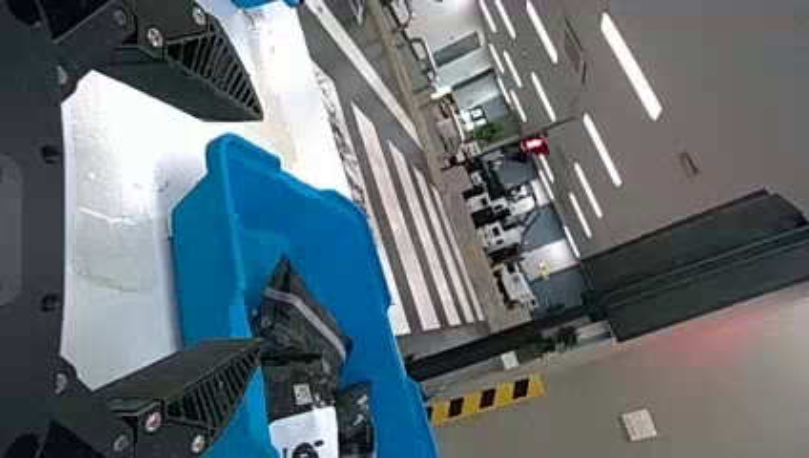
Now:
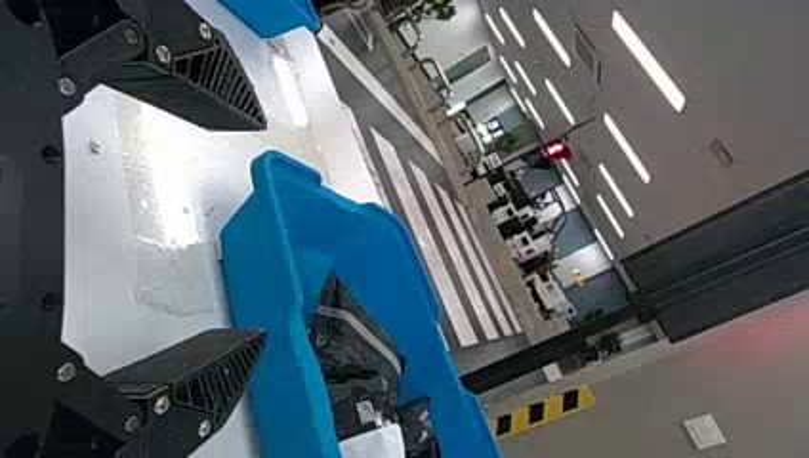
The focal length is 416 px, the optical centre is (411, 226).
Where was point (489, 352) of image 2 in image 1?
[450, 337]
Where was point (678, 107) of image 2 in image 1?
[653, 115]
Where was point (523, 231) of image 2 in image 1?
[495, 222]
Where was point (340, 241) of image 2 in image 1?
[298, 225]
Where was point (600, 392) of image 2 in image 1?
[549, 382]
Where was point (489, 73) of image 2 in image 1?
[477, 60]
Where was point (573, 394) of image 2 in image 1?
[524, 382]
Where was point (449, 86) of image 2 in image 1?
[436, 69]
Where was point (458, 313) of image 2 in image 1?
[423, 299]
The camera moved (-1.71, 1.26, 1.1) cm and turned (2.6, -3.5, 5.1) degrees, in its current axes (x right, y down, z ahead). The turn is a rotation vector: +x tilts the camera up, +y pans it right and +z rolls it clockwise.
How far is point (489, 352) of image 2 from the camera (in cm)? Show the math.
Match in image 1: (450, 337)
Lens distortion: small
Without the rotation = (450, 337) rotated by (-2.6, 3.5, -5.1) degrees = (487, 353)
Parallax in x = 487 - 489 = -2 px, too small to triangulate
Depth by eye ≈ 401.9 cm
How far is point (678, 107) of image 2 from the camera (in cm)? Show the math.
Match in image 1: (653, 115)
Lens distortion: small
Without the rotation = (653, 115) rotated by (-2.6, 3.5, -5.1) degrees = (675, 109)
Parallax in x = 675 - 678 = -3 px, too small to triangulate
Depth by eye ≈ 408.9 cm
